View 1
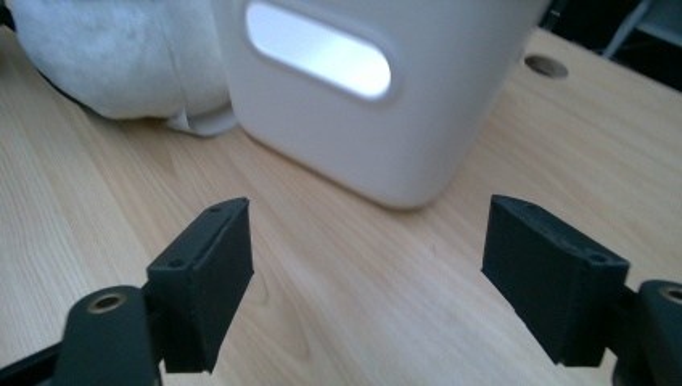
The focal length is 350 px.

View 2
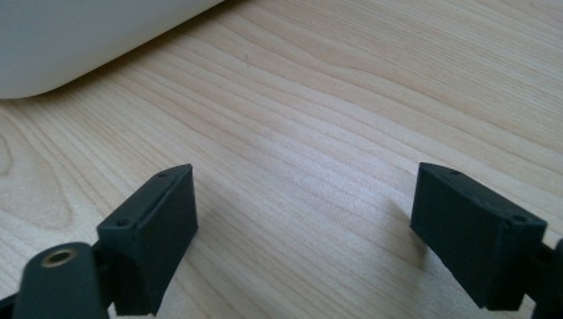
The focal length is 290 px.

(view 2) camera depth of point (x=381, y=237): 10.2 centimeters
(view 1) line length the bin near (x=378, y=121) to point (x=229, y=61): 11.1 centimeters
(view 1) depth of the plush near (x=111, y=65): 21.7 centimeters
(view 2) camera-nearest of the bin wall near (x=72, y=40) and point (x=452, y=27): the bin wall near (x=72, y=40)
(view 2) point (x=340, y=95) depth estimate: 13.3 centimeters
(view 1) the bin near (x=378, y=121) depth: 18.9 centimeters
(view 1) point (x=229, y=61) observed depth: 22.7 centimeters
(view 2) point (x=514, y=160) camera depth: 11.8 centimeters
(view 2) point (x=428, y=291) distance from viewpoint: 9.4 centimeters
